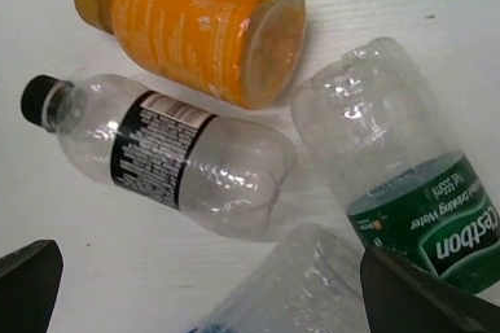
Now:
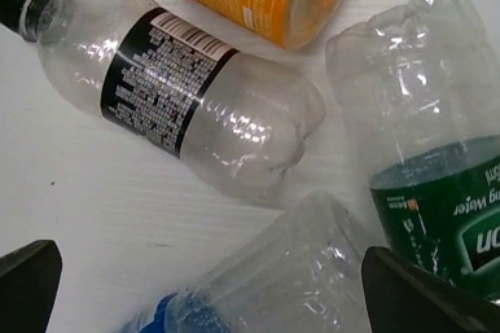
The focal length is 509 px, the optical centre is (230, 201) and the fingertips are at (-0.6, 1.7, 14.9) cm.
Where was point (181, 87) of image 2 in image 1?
[171, 154]
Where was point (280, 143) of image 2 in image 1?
[260, 187]
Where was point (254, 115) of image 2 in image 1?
[233, 167]
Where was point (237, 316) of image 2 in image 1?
out of view
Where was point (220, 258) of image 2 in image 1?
[230, 291]
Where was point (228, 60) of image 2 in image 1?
[206, 125]
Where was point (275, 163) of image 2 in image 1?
[258, 205]
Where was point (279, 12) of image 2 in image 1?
[235, 84]
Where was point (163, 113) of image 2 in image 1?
[159, 177]
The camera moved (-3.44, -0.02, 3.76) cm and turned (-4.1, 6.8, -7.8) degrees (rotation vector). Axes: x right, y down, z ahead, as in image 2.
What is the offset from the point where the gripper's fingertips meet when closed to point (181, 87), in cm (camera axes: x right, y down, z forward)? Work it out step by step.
In image 1: (171, 154)
Lens distortion: small
With the camera's turn undone = (171, 154) rotated by (4.1, -6.8, 7.8) degrees = (118, 104)
Parallax in x = 118 − 181 = -63 px
Pixels from centre = 118 − 230 = -112 px
Depth = (focal length × move right − pixels from centre × move ahead) / parallax = (509 × (-3.44) − (-112) × 3.76) / (-63) = (-1750.96 − (-421.12)) / (-63) = -1329.84 / (-63) = 21.1 cm
Right of the camera = (x − centre x) × depth / focal length = (181 − 230) × 21.1 / 509 = -2.0 cm
Down from the camera = (y − centre y) × depth / focal length = (87 − 201) × 21.1 / 509 = -4.7 cm
From the fingertips = (right, down, depth) − fingertips = (-2.0, -4.7, 21.1) − (-0.6, 1.7, 14.9) = (-1.4, -6.4, 6.2) cm
Between the fingers? no
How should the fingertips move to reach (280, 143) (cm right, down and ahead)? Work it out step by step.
In image 1: (260, 187)
Lens distortion: small
With the camera's turn undone = (260, 187) rotated by (4.1, -6.8, 7.8) degrees = (204, 151)
Parallax in x = 204 − 280 = -76 px
Pixels from centre = 204 − 230 = -26 px
Depth = (focal length × move right − pixels from centre × move ahead) / parallax = (509 × (-3.44) − (-26) × 3.76) / (-76) = (-1750.96 − (-97.76)) / (-76) = -1653.2 / (-76) = 21.8 cm
Right of the camera = (x − centre x) × depth / focal length = (280 − 230) × 21.8 / 509 = 2.1 cm
Down from the camera = (y − centre y) × depth / focal length = (143 − 201) × 21.8 / 509 = -2.5 cm
From the fingertips = (right, down, depth) − fingertips = (2.1, -2.5, 21.8) − (-0.6, 1.7, 14.9) = (2.7, -4.2, 6.9) cm
Between the fingers? no
